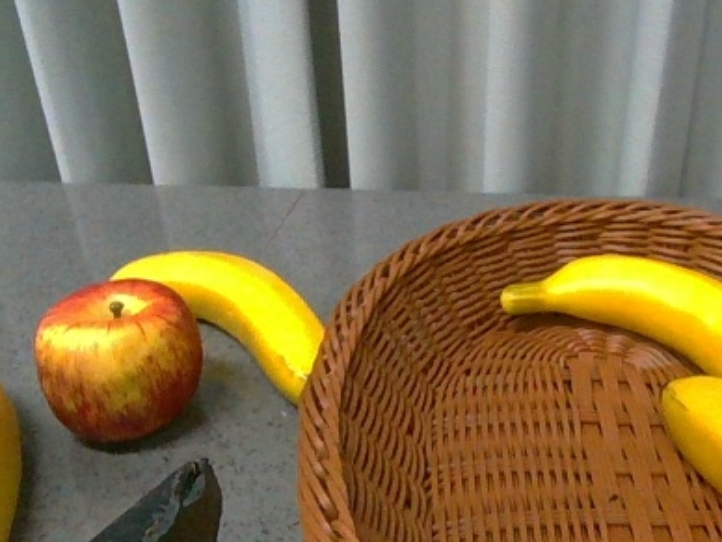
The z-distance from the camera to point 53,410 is 345 mm.
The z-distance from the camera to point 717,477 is 276 mm.
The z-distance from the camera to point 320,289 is 486 mm.
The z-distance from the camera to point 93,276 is 518 mm.
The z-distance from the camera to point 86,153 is 679 mm.
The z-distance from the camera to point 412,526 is 274 mm.
